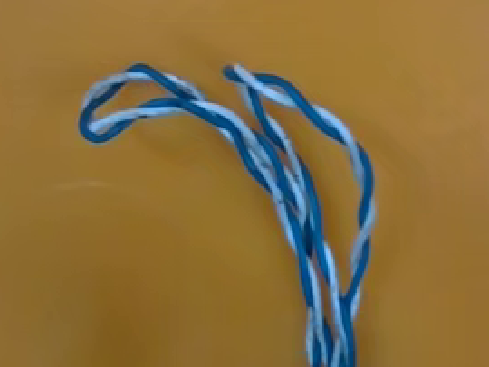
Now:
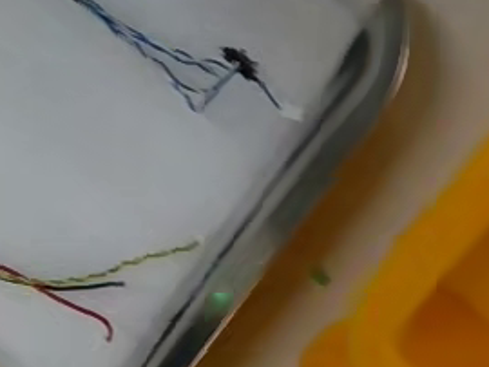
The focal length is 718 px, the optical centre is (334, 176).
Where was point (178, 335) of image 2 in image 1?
out of view
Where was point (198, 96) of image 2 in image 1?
out of view
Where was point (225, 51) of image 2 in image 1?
out of view
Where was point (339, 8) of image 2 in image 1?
out of view
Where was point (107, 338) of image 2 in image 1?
out of view
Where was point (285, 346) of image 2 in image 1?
out of view
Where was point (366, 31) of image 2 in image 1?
out of view
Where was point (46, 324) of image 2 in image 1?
out of view
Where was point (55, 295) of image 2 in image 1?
out of view
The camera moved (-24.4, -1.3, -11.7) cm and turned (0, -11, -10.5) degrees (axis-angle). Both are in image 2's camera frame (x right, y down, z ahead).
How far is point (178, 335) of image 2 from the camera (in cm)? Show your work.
Same point in image 1: out of view, so can't triangulate
Depth by eye ≈ 27.0 cm
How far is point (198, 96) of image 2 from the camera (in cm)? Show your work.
Same point in image 1: out of view, so can't triangulate
Depth by eye ≈ 27.0 cm
